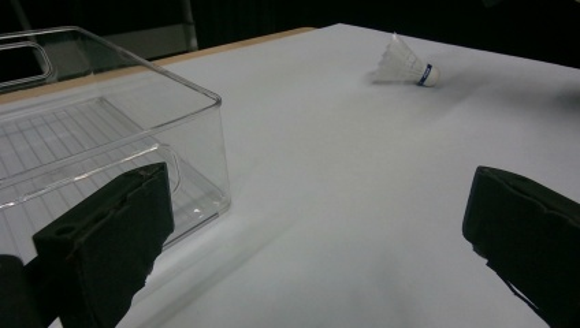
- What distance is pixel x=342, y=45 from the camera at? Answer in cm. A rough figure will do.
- It's roughly 53 cm from the lens.
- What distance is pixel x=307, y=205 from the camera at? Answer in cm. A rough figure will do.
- It's roughly 21 cm from the lens.
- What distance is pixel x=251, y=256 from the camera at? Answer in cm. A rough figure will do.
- It's roughly 17 cm from the lens.
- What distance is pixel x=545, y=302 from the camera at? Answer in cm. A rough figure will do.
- It's roughly 7 cm from the lens.
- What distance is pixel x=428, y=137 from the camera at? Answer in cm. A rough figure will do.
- It's roughly 29 cm from the lens.
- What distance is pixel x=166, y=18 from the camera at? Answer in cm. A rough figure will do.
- It's roughly 144 cm from the lens.
